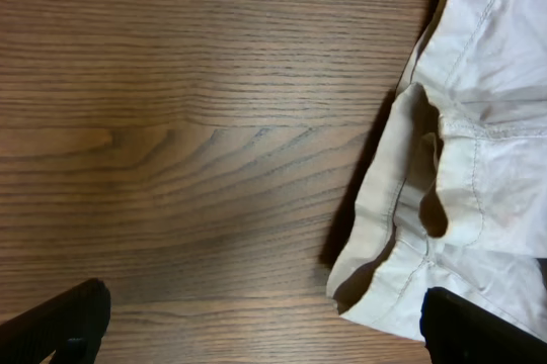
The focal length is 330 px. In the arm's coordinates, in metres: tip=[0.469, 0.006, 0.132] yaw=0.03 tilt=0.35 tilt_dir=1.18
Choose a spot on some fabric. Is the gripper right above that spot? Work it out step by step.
Fabric: at (470, 207)
Spot straight below the gripper: (237, 204)
Offset right in the image ≈ 0.144 m
Offset up in the image ≈ 0.004 m
Image right, in the arm's axes = (cos(yaw), sin(yaw)) = (cos(0.03), sin(0.03)) = (1.000, 0.030)
Image up, in the arm's axes = (-sin(yaw), cos(yaw)) = (-0.030, 1.000)
Move = offset right · image right + offset up · image up = 0.144 · (1.000, 0.030) + 0.004 · (-0.030, 1.000) = (0.144, 0.008) m
New position = tip + move = (0.469, 0.006) + (0.144, 0.008) = (0.613, 0.014) m
Length of the move = √(0.144² + 0.008²) = 0.144 m
Lined up (within 0.02 m)? 0.144 ≥ 0.02, so no
